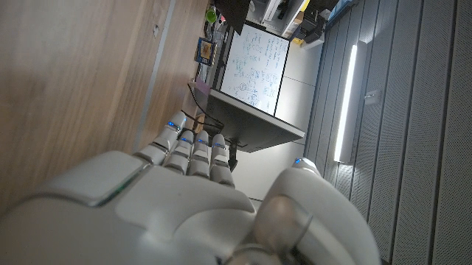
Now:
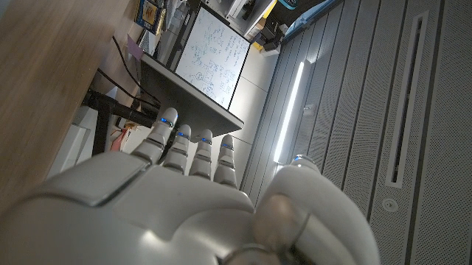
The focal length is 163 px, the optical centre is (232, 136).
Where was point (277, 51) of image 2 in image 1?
[321, 40]
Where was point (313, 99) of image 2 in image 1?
[376, 83]
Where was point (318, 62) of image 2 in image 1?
[377, 40]
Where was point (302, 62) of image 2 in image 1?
[354, 45]
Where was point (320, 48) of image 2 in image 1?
[377, 23]
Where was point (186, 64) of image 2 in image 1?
[230, 78]
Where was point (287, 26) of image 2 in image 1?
[330, 10]
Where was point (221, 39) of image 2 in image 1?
[259, 45]
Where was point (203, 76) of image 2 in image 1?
[247, 86]
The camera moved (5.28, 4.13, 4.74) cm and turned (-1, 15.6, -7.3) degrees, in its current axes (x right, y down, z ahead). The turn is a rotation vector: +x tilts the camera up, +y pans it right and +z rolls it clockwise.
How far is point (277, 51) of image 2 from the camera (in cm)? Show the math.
In image 1: (321, 40)
Lens distortion: small, but non-square pixels can throw off triangulation
Estimated depth ≈ 245.7 cm
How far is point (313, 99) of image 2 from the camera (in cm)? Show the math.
In image 1: (376, 83)
Lens distortion: small
Corrected for the turn = (376, 83) rotated by (1, -15.6, 7.3) degrees = (316, 102)
Parallax in x = 316 - 313 = 3 px, too small to triangulate
Estimated depth ≈ 181.7 cm
